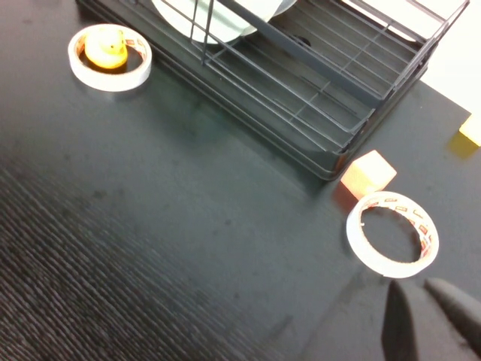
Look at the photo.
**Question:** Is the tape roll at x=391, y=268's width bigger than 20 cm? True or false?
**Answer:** False

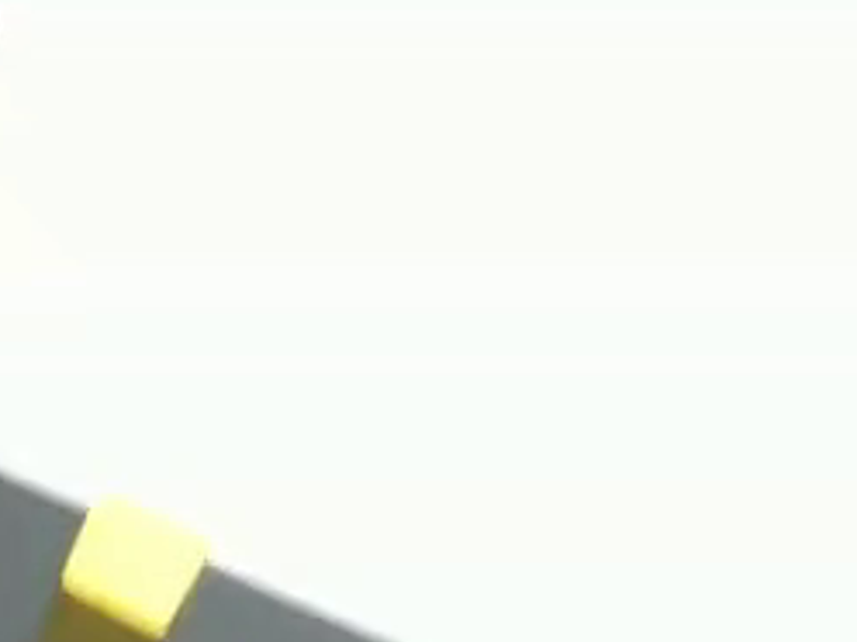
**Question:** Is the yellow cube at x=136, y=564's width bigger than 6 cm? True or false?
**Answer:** False

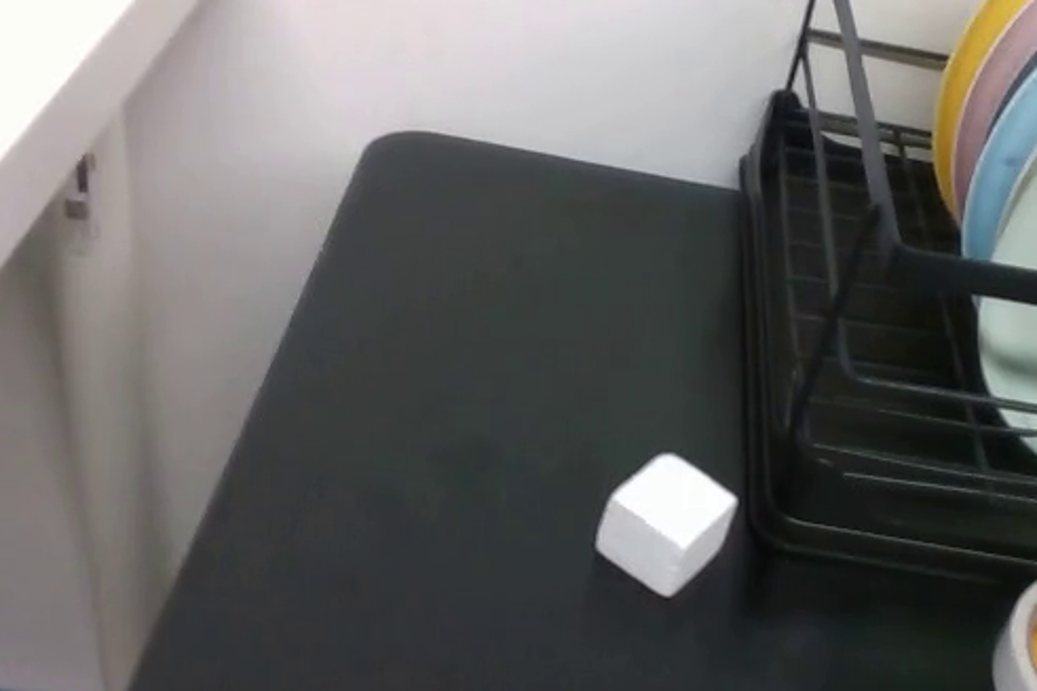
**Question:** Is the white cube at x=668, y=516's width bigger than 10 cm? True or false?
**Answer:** False

